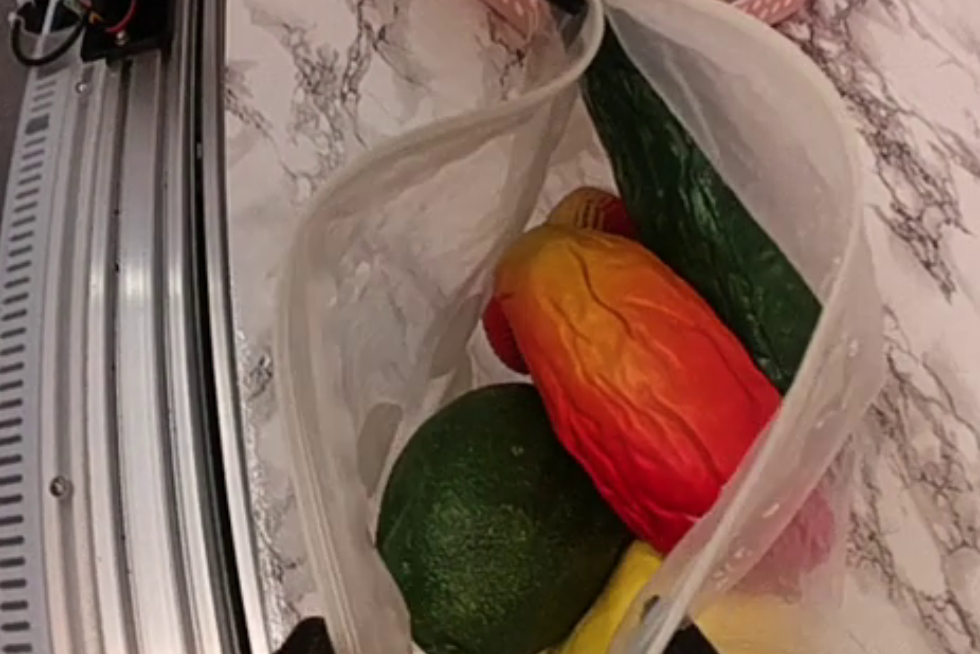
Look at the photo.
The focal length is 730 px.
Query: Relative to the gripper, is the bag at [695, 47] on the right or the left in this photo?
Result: Right
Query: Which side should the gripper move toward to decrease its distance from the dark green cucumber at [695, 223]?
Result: Right
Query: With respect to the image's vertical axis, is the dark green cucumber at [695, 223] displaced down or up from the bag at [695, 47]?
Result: Down
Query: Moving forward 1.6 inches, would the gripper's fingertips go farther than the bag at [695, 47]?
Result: No
